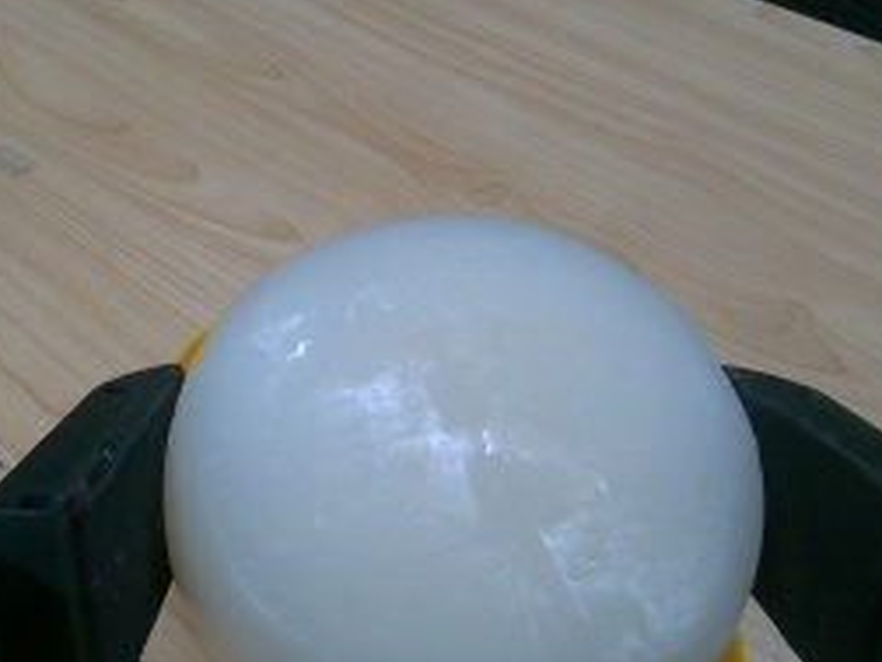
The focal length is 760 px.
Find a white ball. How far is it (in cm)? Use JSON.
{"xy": [463, 502], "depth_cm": 7.2}
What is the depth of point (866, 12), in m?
1.467
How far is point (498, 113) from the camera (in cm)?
29.3
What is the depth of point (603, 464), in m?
0.074
